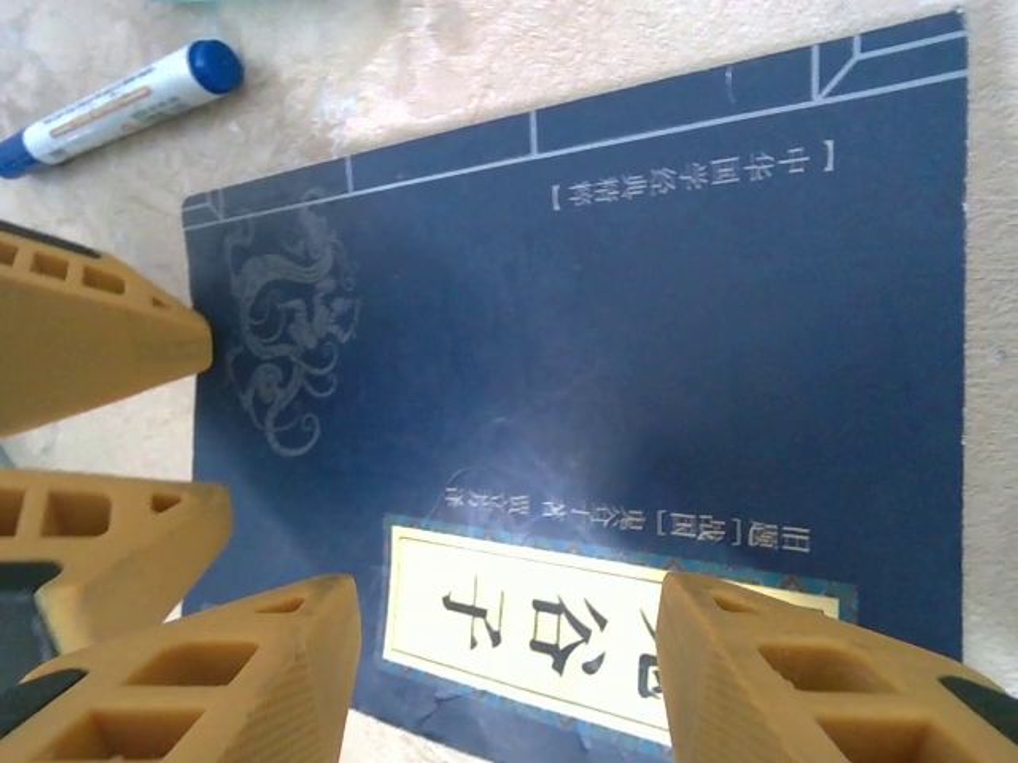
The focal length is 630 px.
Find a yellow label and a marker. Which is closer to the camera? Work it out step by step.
Yellow label: pixel (605, 612), depth ≈ 12.1 cm
Marker: pixel (120, 104), depth ≈ 18.4 cm
Compare the depths: 12.1 < 18.4
Closer to the camera: yellow label
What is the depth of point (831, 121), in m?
0.096
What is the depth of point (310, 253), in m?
0.158
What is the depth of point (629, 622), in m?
0.118
